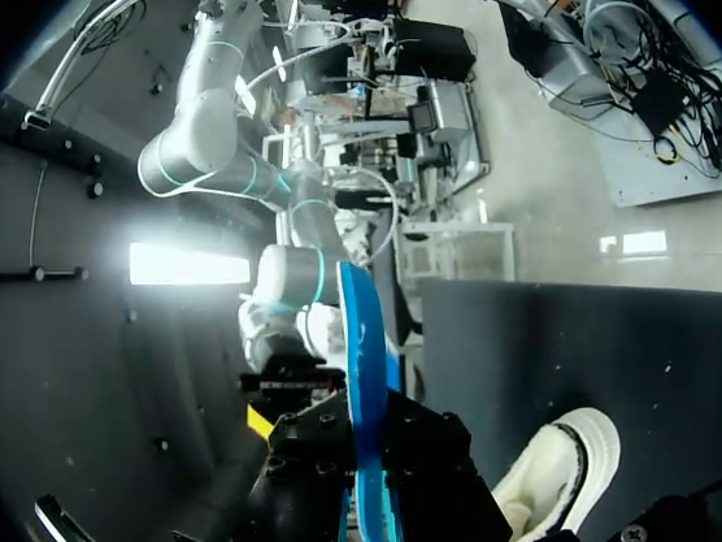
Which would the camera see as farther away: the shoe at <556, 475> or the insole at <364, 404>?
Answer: shoe
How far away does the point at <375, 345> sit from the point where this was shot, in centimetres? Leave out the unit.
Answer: 8.6
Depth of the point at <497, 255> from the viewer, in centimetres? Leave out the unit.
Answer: 151.7
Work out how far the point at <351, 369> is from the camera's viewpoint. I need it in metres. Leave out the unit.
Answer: 0.084
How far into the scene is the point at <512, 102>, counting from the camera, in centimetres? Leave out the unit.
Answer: 112.2
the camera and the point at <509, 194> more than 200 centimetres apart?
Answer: Nope
